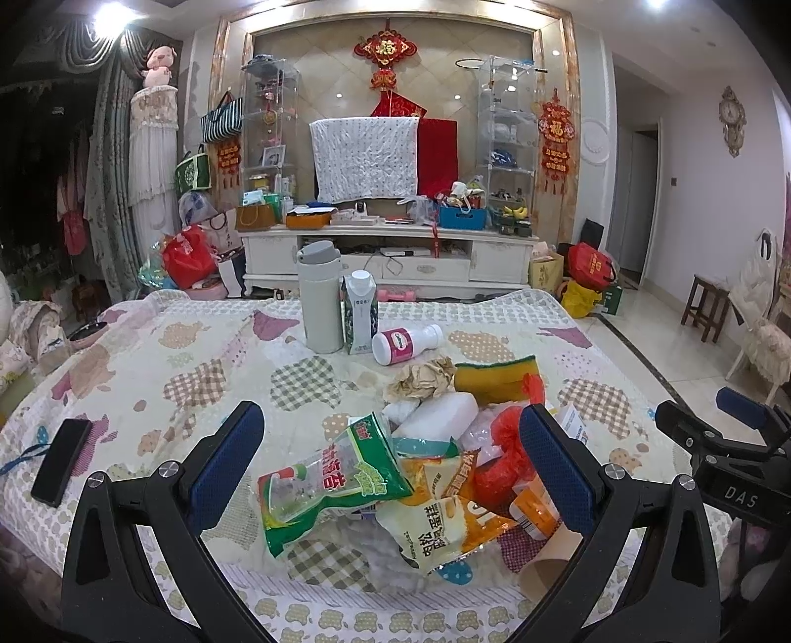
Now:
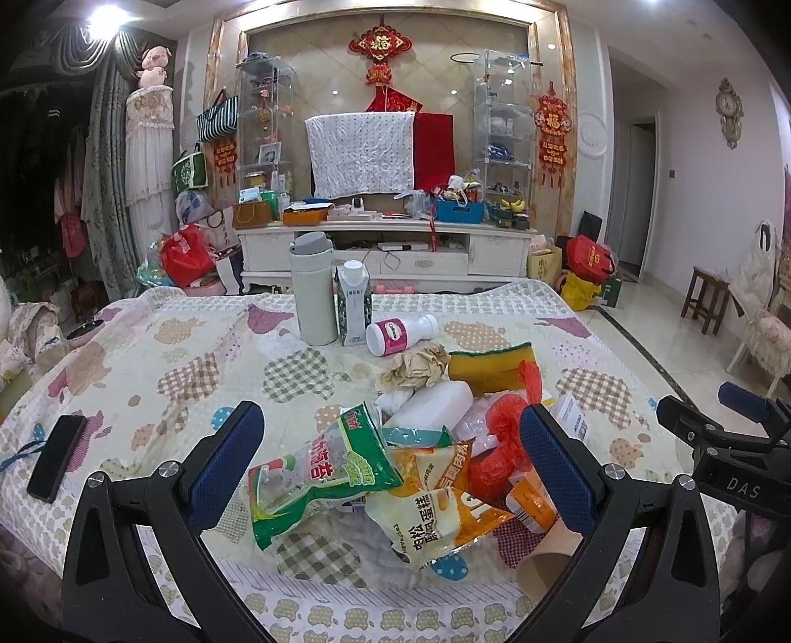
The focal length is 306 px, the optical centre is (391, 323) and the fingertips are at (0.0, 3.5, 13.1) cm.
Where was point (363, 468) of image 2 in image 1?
[374, 478]
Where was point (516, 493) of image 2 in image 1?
[519, 502]
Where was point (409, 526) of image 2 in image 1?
[419, 533]
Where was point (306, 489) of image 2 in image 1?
[319, 499]
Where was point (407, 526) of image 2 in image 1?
[417, 533]
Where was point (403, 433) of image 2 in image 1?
[412, 443]
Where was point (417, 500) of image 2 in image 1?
[427, 509]
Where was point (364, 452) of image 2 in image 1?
[375, 463]
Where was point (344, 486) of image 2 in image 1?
[357, 496]
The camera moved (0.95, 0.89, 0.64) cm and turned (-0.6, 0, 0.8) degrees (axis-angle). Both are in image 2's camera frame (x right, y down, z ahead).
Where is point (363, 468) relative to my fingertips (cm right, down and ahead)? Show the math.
Match in image 1: (374, 478)
Lens distortion: too large to triangulate
Depth ≈ 19.7 cm
Right of the camera ≈ -2.0 cm
Down from the camera ≈ 10.2 cm
From the fingertips = (right, down, depth) − fingertips = (-2.0, 10.2, 19.7) − (0.0, 3.5, 13.1) = (-2.0, 6.7, 6.6) cm
Between the fingers? no
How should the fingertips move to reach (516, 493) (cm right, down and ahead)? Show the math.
Match in image 1: (519, 502)
Lens distortion: too large to triangulate
Depth ≈ 20.3 cm
Right of the camera ≈ 10.1 cm
Down from the camera ≈ 13.7 cm
From the fingertips = (right, down, depth) − fingertips = (10.1, 13.7, 20.3) − (0.0, 3.5, 13.1) = (10.1, 10.2, 7.2) cm
Between the fingers? no
